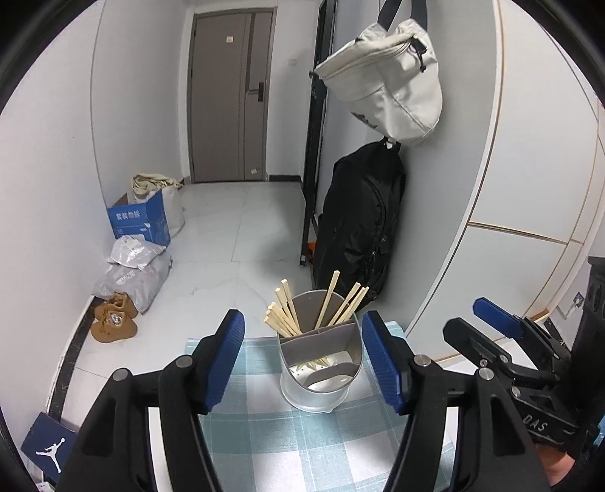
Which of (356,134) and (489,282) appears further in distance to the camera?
(356,134)

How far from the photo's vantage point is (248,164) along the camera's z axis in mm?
2307

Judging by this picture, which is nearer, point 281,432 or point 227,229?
point 281,432

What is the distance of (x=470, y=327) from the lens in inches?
4.51

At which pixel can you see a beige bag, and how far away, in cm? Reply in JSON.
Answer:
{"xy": [390, 83], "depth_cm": 29.2}

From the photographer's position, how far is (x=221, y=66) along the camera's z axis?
1600 mm

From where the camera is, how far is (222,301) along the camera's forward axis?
103.7cm

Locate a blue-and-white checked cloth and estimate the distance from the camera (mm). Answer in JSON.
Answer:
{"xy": [265, 428], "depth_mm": 288}

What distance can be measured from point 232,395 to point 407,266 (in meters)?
0.46

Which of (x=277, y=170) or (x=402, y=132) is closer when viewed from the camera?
(x=402, y=132)

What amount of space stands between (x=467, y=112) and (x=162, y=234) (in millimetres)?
1495

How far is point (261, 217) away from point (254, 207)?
0.20 m

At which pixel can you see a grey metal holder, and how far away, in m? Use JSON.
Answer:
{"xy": [321, 382], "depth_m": 0.278}

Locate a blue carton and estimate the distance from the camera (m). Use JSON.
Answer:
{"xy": [140, 223], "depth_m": 1.038}

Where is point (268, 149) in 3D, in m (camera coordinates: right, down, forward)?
(-0.346, -1.142, 2.229)

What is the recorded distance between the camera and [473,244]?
1.190 feet

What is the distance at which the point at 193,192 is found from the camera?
2.09 metres

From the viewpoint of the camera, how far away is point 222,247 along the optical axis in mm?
1378

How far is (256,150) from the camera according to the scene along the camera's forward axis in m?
2.22

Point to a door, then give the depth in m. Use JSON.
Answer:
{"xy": [231, 95], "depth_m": 1.815}

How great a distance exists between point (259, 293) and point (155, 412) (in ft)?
2.36

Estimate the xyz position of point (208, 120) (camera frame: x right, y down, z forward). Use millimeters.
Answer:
(-949, -1407, 1942)

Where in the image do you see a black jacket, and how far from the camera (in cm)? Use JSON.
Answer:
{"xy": [359, 227], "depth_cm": 48.8}
